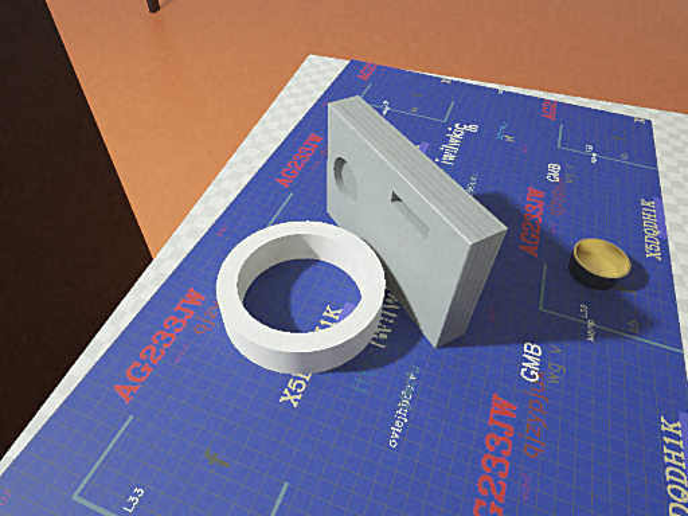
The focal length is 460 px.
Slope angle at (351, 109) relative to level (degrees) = 0
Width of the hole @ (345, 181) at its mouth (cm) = 3
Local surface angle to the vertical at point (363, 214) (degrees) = 0
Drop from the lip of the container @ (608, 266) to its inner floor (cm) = 1
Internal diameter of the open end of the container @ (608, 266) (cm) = 3
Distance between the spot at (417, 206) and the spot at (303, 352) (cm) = 10
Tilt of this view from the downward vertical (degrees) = 42
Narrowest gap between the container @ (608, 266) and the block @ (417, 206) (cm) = 9
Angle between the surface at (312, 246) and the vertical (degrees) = 0
